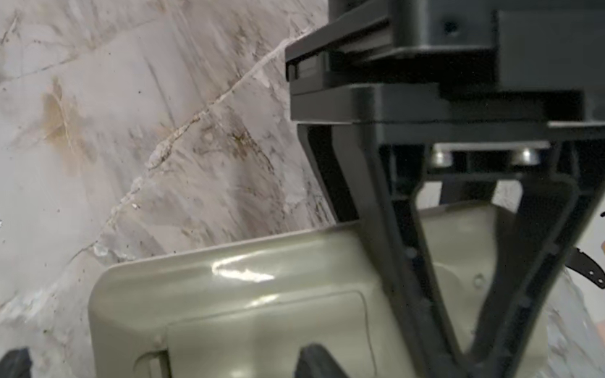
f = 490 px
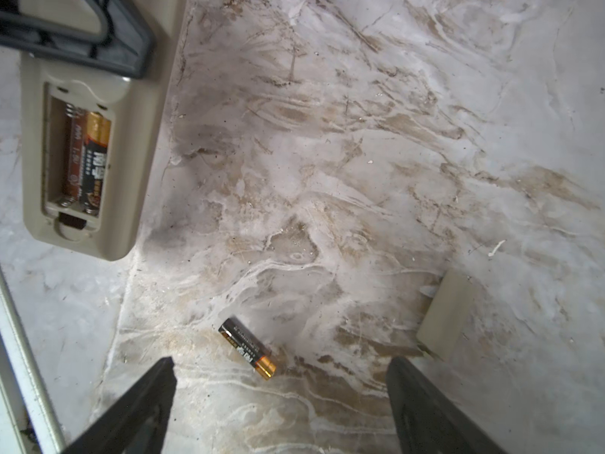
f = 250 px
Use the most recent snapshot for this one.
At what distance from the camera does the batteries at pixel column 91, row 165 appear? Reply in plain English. Close to 0.103 meters.
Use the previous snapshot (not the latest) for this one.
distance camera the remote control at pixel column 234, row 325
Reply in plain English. About 0.143 meters.
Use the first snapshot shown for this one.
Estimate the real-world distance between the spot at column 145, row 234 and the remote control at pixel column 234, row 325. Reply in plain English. About 0.158 meters.
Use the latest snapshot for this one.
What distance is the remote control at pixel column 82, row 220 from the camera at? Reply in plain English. About 0.116 meters from the camera.
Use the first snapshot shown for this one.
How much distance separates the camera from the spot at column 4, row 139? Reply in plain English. About 0.238 meters.
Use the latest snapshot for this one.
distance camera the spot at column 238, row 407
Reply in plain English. About 0.160 meters from the camera.
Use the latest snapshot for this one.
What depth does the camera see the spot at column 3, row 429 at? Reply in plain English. It's 0.142 meters away.
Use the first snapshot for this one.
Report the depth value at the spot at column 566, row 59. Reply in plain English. About 0.115 meters.
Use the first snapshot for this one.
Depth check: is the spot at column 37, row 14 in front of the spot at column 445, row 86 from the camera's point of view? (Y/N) N
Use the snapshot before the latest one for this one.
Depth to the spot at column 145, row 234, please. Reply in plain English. Roughly 0.283 meters from the viewpoint.
